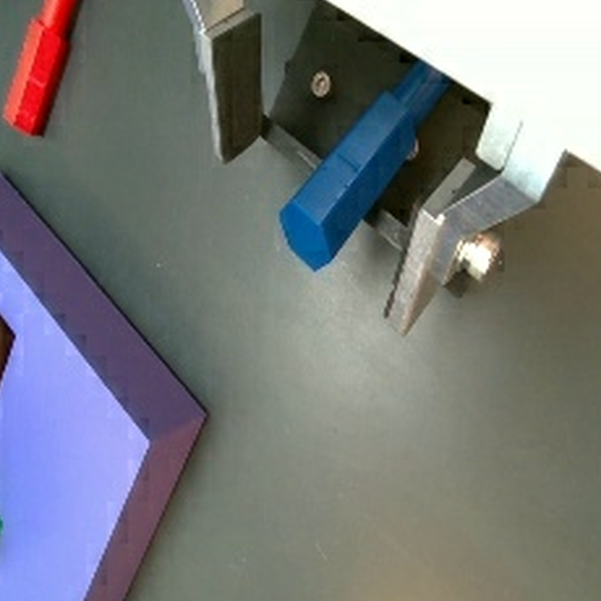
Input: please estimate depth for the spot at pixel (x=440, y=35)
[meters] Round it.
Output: About 0.07 m
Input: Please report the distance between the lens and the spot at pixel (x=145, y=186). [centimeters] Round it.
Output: About 26 cm
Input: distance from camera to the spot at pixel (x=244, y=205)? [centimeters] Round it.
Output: About 23 cm
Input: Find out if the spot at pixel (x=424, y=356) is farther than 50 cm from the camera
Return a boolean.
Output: False
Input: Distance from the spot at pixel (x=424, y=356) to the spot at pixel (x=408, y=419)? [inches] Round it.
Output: About 1 in
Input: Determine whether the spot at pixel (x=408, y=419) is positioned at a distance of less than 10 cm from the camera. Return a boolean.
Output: False
